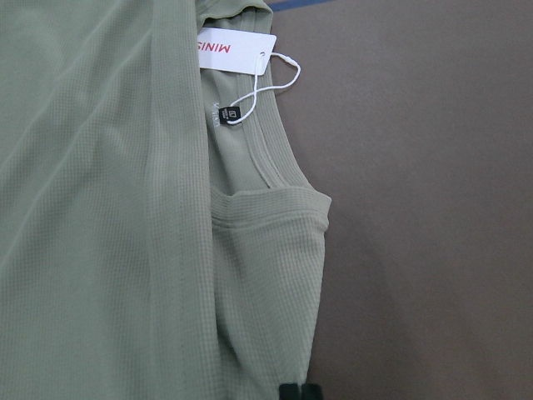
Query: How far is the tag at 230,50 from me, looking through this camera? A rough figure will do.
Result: roughly 29 centimeters
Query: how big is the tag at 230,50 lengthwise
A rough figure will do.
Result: roughly 6 centimeters
